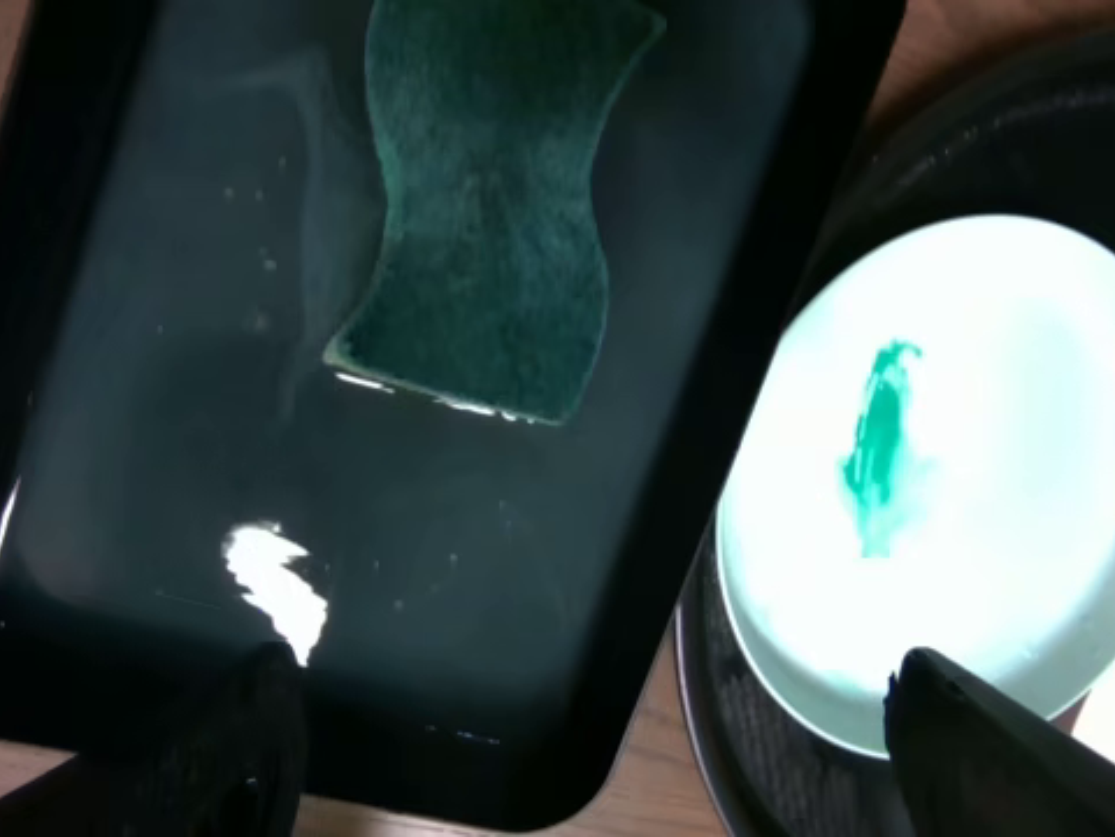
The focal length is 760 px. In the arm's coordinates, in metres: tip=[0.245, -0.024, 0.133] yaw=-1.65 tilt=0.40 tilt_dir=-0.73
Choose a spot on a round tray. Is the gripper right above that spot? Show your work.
Round tray: pixel (1106, 136)
Going straight down, the gripper lands at: (481, 464)
Error right in the image ~ 0.215 m
Error up in the image ~ 0.109 m
Image right, in the arm's axes = (cos(yaw), sin(yaw)) = (cos(-1.65), sin(-1.65)) = (-0.079, -0.997)
Image up, in the arm's axes = (-sin(yaw), cos(yaw)) = (0.997, -0.079)
Move = error right * image right + error up * image up = 0.215 * (-0.079, -0.997) + 0.109 * (0.997, -0.079) = (0.092, -0.223) m
Target = tip + move = (0.245, -0.024) + (0.092, -0.223) = (0.337, -0.247) m
Distance to move = sqrt(0.092**2 + (-0.223)**2) = 0.241 m
Lined up (within 0.02 m)? 0.241 >= 0.02, so no
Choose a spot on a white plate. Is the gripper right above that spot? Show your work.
White plate: pixel (981, 349)
Going straight down, the gripper lands at: (481, 464)
Error right in the image ~ 0.171 m
Error up in the image ~ 0.036 m
Image right, in the arm's axes = (cos(yaw), sin(yaw)) = (cos(-1.65), sin(-1.65)) = (-0.079, -0.997)
Image up, in the arm's axes = (-sin(yaw), cos(yaw)) = (0.997, -0.079)
Move = error right * image right + error up * image up = 0.171 * (-0.079, -0.997) + 0.036 * (0.997, -0.079) = (0.022, -0.173) m
Target = tip + move = (0.245, -0.024) + (0.022, -0.173) = (0.267, -0.197) m
Distance to move = sqrt(0.022**2 + (-0.173)**2) = 0.174 m
Lined up (within 0.02 m)? 0.174 >= 0.02, so no
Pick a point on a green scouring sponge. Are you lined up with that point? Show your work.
Green scouring sponge: pixel (495, 73)
Going straight down, the gripper lands at: (481, 464)
Error right in the image ~ 0.002 m
Error up in the image ~ 0.105 m
Image right, in the arm's axes = (cos(yaw), sin(yaw)) = (cos(-1.65), sin(-1.65)) = (-0.079, -0.997)
Image up, in the arm's axes = (-sin(yaw), cos(yaw)) = (0.997, -0.079)
Move = error right * image right + error up * image up = 0.002 * (-0.079, -0.997) + 0.105 * (0.997, -0.079) = (0.105, -0.010) m
Target = tip + move = (0.245, -0.024) + (0.105, -0.010) = (0.350, -0.034) m
Distance to move = sqrt(0.105**2 + (-0.010)**2) = 0.105 m
Lined up (within 0.02 m)? 0.105 >= 0.02, so no
